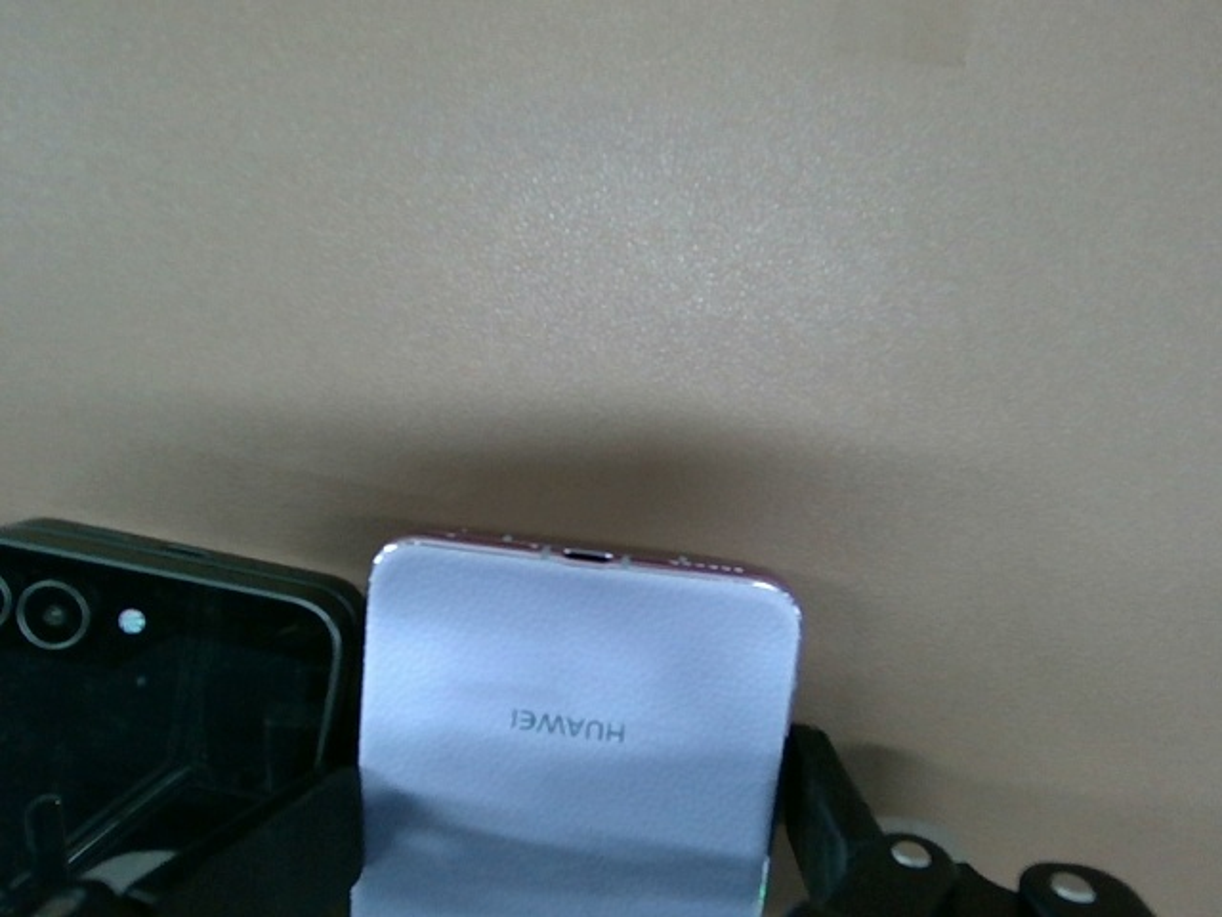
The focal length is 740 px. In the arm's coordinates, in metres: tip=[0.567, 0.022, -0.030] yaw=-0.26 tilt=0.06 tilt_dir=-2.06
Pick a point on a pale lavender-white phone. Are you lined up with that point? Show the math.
Pale lavender-white phone: at (583, 717)
Going straight down, the gripper lands at: (570, 746)
Gap right in the picture ≈ 0.006 m
Gap up in the picture ≈ 0.025 m
Picture right, in the arm's axes = (cos(yaw), sin(yaw)) = (cos(-0.26), sin(-0.26)) = (0.966, -0.257)
Picture up, in the arm's axes = (-sin(yaw), cos(yaw)) = (0.257, 0.966)
Move = gap right × picture right + gap up × picture up = 0.006 × (0.966, -0.257) + 0.025 × (0.257, 0.966) = (0.012, 0.023) m
New position = tip + move = (0.567, 0.022) + (0.012, 0.023) = (0.579, 0.045) m
Distance to move = √(0.012² + 0.023²) = 0.026 m
Lined up (within 0.02 m)? 0.026 ≥ 0.02, so no
